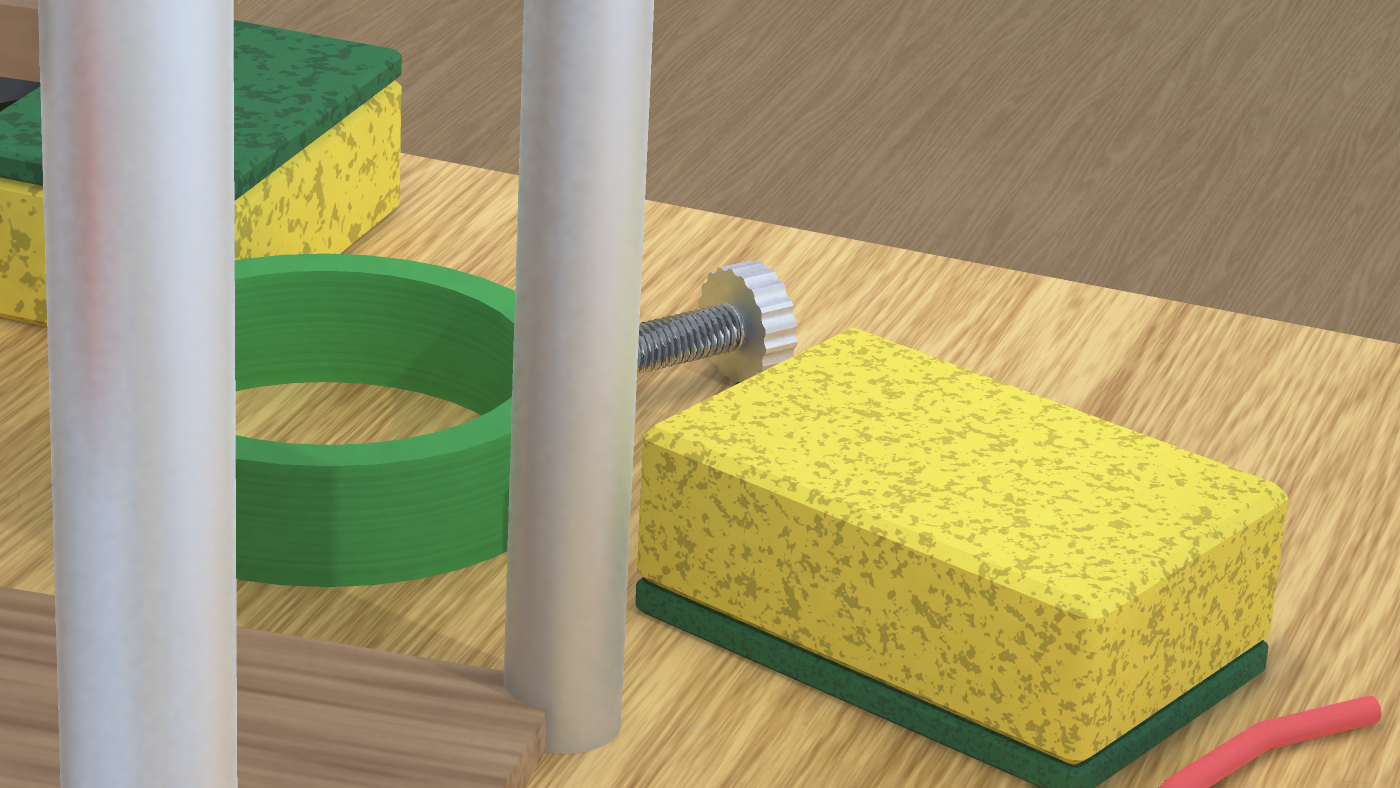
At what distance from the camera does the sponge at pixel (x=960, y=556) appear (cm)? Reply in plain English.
61 centimeters or so.

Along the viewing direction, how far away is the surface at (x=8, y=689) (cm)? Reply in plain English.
About 61 centimeters from the camera.

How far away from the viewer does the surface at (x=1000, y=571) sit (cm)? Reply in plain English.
61 centimeters.

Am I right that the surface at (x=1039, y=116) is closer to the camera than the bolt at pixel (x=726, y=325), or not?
No.

